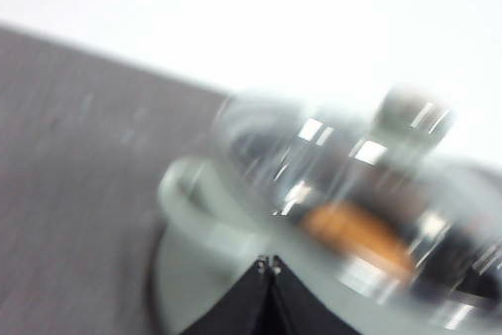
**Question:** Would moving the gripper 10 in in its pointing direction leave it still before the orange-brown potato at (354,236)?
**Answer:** no

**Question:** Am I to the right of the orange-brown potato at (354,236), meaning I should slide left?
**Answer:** no

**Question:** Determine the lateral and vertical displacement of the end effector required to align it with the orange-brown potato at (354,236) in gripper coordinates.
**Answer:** 2.6 in right, 3.5 in down

